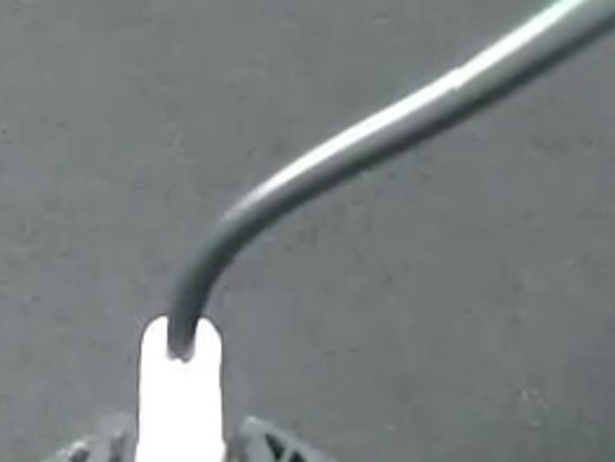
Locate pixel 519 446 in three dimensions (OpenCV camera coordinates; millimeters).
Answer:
(47, 48, 236)

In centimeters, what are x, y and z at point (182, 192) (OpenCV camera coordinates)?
(-3.4, -1.1, 29.3)

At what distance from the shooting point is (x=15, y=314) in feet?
0.903

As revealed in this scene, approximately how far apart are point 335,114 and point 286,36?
3.6 cm

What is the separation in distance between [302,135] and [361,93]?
0.022 m

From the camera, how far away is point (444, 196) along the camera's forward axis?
0.281m

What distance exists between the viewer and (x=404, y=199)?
0.282 m

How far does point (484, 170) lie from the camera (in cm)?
28.4

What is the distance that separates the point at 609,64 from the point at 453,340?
9.7 cm

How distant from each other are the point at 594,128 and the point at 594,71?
21 millimetres

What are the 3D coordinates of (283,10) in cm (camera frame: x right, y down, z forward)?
(-0.7, -6.7, 33.3)

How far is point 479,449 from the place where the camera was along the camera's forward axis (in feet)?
0.775

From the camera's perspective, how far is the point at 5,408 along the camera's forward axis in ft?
0.847

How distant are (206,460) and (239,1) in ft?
0.771

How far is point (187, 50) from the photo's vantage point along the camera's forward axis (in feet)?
1.074

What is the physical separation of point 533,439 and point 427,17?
139 millimetres

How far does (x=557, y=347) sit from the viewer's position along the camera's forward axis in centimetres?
24.9

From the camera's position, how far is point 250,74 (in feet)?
1.041
